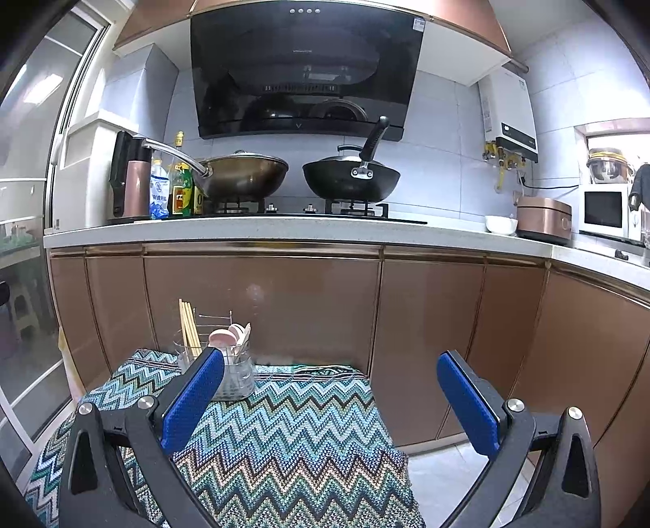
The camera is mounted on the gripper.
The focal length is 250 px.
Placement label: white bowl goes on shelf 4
(1) distance from the zigzag-patterned cloth at (293,439) to the brown cabinet doors at (264,309) in centimetres? Round it.
Solution: 28
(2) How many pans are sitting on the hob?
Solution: Two pans
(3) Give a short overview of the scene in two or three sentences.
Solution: This is a kitchen with glossy brown lower cabinets, a pale counter and a black range hood above a gas hob. A patterned cloth covers a surface in the foreground, with a clear container of utensils on it. Two gripper fingers with blue pads reach in from the bottom of the view.
(4) For this photo, is the brown cabinet doors at (264,309) or the zigzag-patterned cloth at (293,439) closer to the camera?
Solution: zigzag-patterned cloth
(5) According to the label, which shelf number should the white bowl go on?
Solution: The white bowl should go on shelf 4.
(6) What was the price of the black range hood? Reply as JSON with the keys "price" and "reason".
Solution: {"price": null, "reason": "The photo can't show what the range hood cost."}
